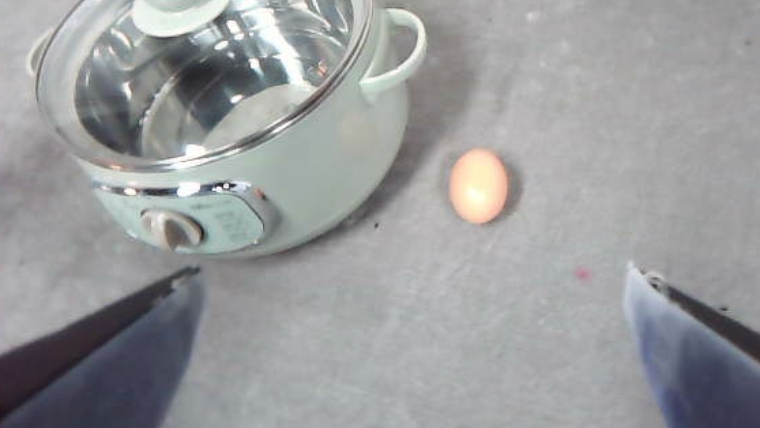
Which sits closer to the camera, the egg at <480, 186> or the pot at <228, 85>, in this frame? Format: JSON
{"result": "egg"}

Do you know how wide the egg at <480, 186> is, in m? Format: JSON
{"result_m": 0.044}

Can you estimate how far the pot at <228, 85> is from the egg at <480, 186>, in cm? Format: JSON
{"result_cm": 23.7}

